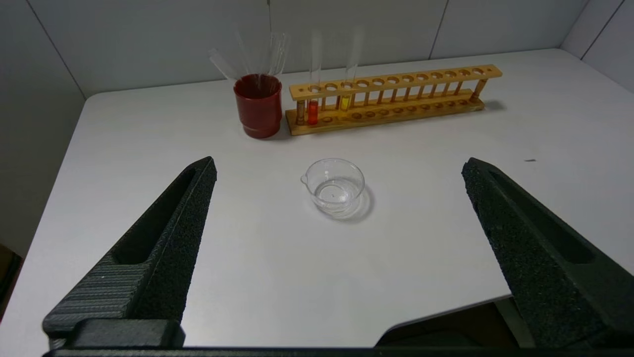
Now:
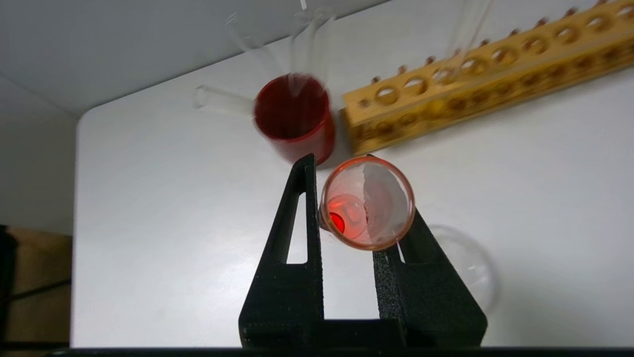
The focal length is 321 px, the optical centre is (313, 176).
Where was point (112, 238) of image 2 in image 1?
[94, 166]
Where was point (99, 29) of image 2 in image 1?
[137, 35]
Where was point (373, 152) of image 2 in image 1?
[304, 135]
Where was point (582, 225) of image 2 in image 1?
[422, 179]
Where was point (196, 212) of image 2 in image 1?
[171, 156]
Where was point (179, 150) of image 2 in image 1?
[165, 121]
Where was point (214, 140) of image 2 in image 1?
[194, 119]
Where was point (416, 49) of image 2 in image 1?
hidden
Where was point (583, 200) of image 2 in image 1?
[424, 168]
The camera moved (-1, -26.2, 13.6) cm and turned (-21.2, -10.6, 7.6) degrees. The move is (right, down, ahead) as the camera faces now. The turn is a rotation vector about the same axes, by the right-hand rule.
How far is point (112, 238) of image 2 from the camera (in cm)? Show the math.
Match in image 1: (94, 166)
Lens distortion: small
Corrected for the turn = (94, 166) rotated by (21.2, 10.6, -7.6) degrees = (155, 73)
Parallax in y = 73 - 238 = -165 px
Pixels from centre = 73 - 176 = -103 px
Depth = (focal length · move down - pixels from centre · move ahead) / parallax = (321 · (-26.2) - (-103) · 13.6) / (-165) = (-8410.2 - (-1400.8)) / (-165) = -7009.4 / (-165) = 42.5 cm
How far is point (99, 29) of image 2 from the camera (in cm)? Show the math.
Match in image 1: (137, 35)
Lens distortion: small
Corrected for the turn = (137, 35) rotated by (21.2, 10.6, -7.6) degrees = (148, -90)
Parallax in y = -90 - 29 = -119 px
Pixels from centre = -90 - 176 = -266 px
Depth = (focal length · move down - pixels from centre · move ahead) / parallax = (321 · (-26.2) - (-266) · 13.6) / (-119) = (-8410.2 - (-3617.6)) / (-119) = -4792.6 / (-119) = 40.3 cm
